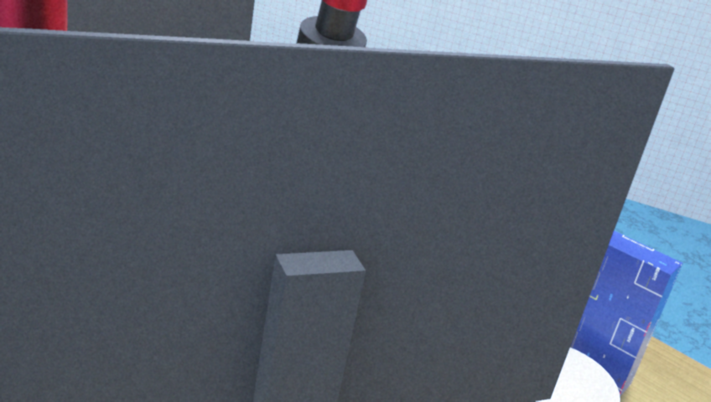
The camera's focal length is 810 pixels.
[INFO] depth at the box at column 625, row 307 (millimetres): 886
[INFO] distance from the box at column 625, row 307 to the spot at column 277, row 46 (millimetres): 578
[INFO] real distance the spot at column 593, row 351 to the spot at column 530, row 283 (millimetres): 332
